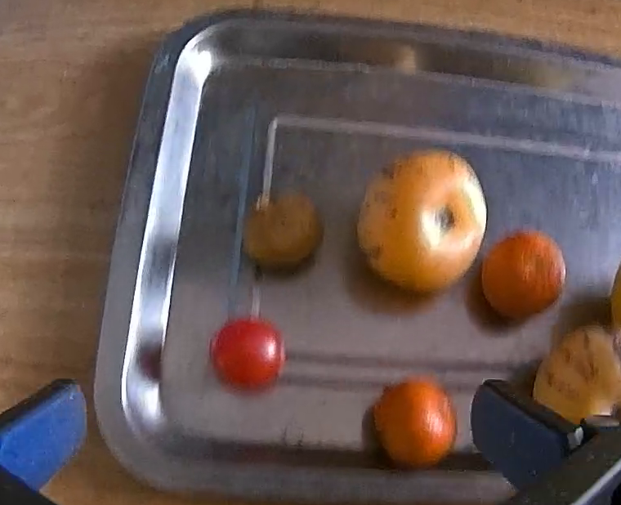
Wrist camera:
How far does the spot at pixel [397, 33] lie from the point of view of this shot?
Close to 25.9 centimetres.
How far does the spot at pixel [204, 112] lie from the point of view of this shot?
Close to 25.4 centimetres.
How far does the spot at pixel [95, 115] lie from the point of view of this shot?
Close to 25.1 centimetres.
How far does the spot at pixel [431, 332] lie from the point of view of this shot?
Close to 22.6 centimetres.
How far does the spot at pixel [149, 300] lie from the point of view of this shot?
Close to 21.7 centimetres.
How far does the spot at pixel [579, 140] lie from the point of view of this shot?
Close to 26.4 centimetres.
